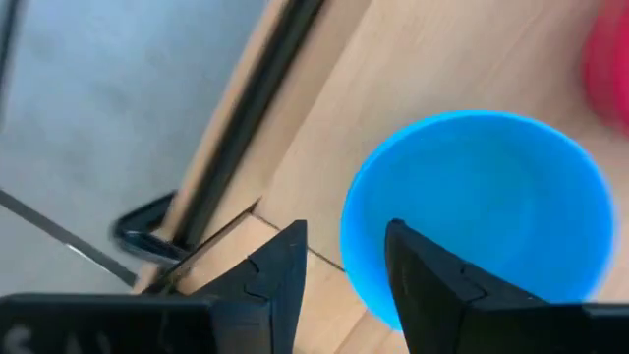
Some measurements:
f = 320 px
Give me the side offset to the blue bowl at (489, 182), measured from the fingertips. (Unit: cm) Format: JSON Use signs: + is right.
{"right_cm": 8.1}
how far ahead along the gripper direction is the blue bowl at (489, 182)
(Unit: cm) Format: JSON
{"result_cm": 6.2}
